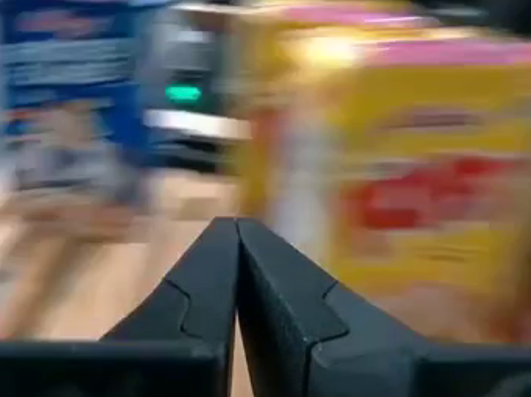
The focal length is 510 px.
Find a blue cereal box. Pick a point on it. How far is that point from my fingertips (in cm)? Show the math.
Where the fingertips would meet: at (240, 241), depth ≈ 11.0 cm
Blue cereal box: at (73, 111), depth ≈ 23.2 cm
Ahead = object depth - fingertip depth = 23.2 - 11.0 = 12.2 cm
Right of the fingertips ≈ -6.5 cm
Down from the fingertips ≈ -3.8 cm
Distance = √(ahead² + right² + down²) = √(12.2² + (-6.5)² + (-3.8)²) = 14.3 cm
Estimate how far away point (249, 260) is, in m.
0.084
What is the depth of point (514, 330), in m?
0.202
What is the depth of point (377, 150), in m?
0.153
